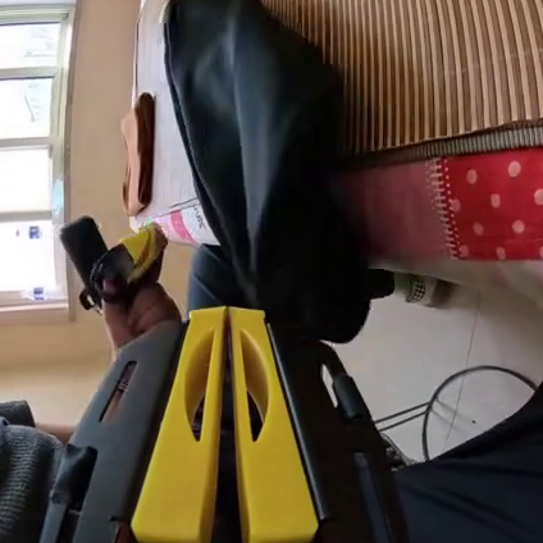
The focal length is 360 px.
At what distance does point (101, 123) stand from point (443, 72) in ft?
5.87

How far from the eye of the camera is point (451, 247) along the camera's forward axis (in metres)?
0.23

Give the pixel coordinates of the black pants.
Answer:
[252, 144]

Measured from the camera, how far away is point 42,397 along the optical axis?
1312mm

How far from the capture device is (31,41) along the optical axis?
4.973 feet

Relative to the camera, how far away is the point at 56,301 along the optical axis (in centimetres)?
161.7

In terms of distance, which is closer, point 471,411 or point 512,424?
point 512,424

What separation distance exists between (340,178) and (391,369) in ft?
2.92

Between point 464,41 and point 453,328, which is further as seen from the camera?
point 453,328

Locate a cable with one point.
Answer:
(438, 393)

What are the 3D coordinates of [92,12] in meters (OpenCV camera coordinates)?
(-0.859, -1.393, 1.463)

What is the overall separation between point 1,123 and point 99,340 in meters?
1.32

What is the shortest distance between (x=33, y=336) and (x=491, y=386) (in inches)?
76.32

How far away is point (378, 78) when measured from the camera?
0.23m

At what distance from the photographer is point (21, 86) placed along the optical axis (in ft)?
5.00

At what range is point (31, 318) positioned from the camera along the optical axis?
1545mm

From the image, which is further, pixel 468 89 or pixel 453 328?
pixel 453 328

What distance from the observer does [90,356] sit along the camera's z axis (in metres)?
1.71

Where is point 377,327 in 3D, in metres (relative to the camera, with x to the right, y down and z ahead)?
(0.331, 0.165, 1.086)
